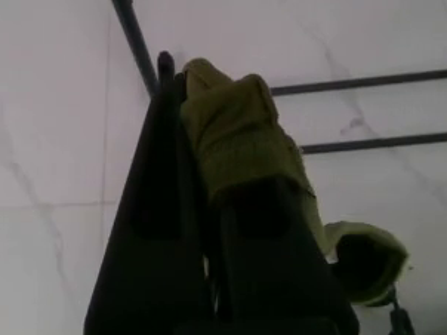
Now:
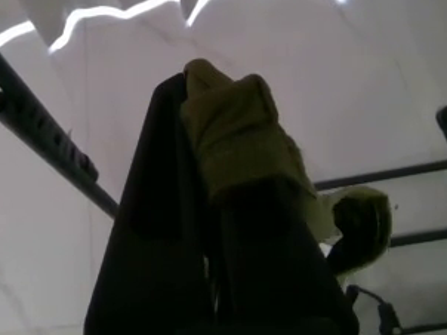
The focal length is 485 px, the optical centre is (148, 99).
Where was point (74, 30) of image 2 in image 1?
out of view
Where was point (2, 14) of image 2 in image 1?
out of view
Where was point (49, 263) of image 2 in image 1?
[61, 144]
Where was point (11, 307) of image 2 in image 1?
[19, 183]
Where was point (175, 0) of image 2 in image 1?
out of view
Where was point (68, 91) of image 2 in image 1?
out of view
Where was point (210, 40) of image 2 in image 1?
out of view
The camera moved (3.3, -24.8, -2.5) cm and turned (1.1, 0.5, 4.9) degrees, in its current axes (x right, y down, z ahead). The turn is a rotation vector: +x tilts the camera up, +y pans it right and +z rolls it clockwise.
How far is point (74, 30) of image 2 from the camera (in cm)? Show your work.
Same point in image 1: out of view, so can't triangulate
Depth by eye: about 145.8 cm
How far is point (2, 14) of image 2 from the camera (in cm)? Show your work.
Same point in image 1: out of view, so can't triangulate
Depth by eye: about 139.4 cm
